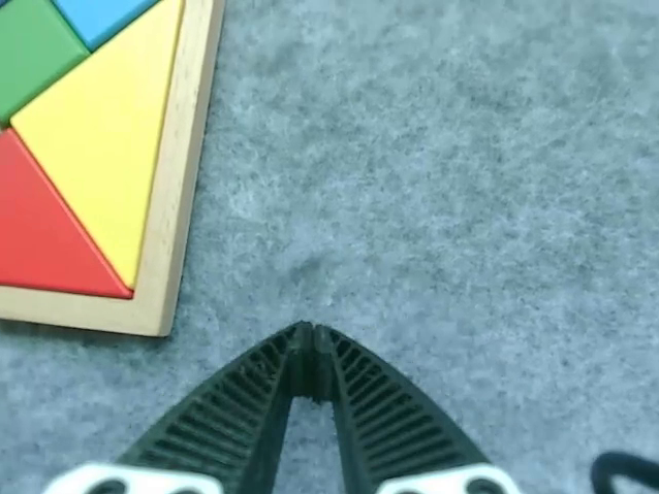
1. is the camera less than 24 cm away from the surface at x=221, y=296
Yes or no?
yes
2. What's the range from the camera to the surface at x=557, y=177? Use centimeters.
13.3 cm
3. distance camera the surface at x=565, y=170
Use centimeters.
13.3 cm
